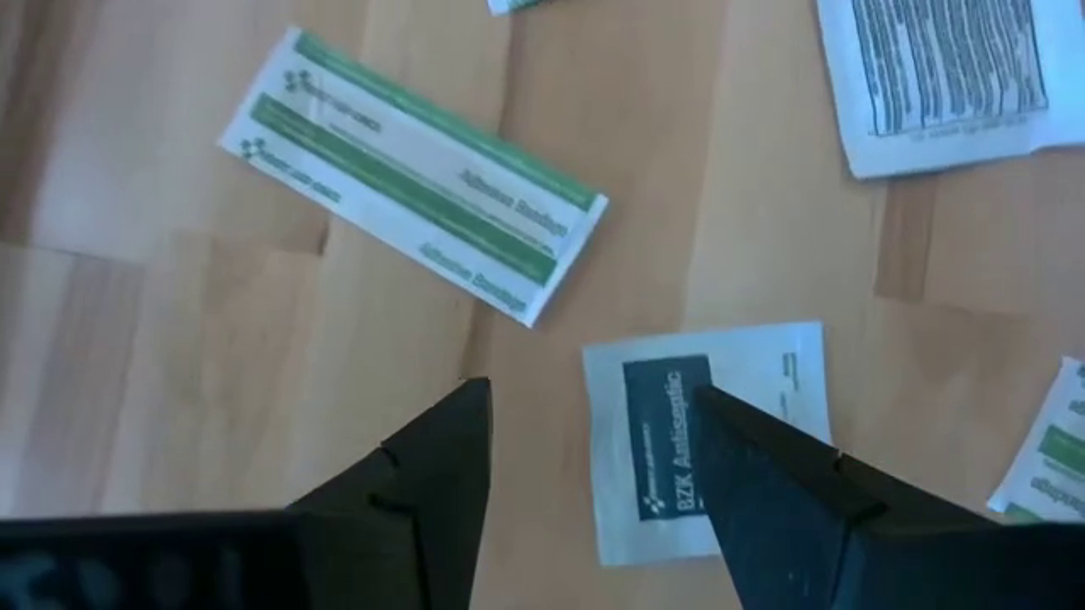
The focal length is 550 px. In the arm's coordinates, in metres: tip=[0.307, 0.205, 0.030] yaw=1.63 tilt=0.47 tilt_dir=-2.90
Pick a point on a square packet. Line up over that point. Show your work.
Square packet: pixel (656, 444)
Spot straight below the gripper: (598, 400)
Offset right in the image ≈ 0.013 m
Offset up in the image ≈ -0.011 m
Image right, in the arm's axes = (cos(yaw), sin(yaw)) = (cos(1.63), sin(1.63)) = (-0.059, 0.998)
Image up, in the arm's axes = (-sin(yaw), cos(yaw)) = (-0.998, -0.059)
Move = offset right × image right + offset up × image up = 0.013 × (-0.059, 0.998) + (-0.011) × (-0.998, -0.059) = (0.010, 0.014) m
New position = tip + move = (0.307, 0.205) + (0.010, 0.014) = (0.317, 0.219) m
Length of the move = √(0.010² + 0.014²) = 0.017 m
Lined up before the move (within 0.02 m)? 0.017 < 0.02, so yes
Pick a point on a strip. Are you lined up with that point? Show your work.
Strip: pixel (416, 170)
Spot straight below the gripper: (598, 400)
Offset right in the image ≈ -0.043 m
Offset up in the image ≈ 0.055 m
Image right, in the arm's axes = (cos(yaw), sin(yaw)) = (cos(1.63), sin(1.63)) = (-0.059, 0.998)
Image up, in the arm's axes = (-sin(yaw), cos(yaw)) = (-0.998, -0.059)
Move = offset right × image right + offset up × image up = -0.043 × (-0.059, 0.998) + 0.055 × (-0.998, -0.059) = (-0.052, -0.046) m
New position = tip + move = (0.307, 0.205) + (-0.052, -0.046) = (0.255, 0.159) m
Length of the move = √((-0.052)² + (-0.046)²) = 0.069 m
Lined up (within 0.02 m)? 0.069 ≥ 0.02, so no
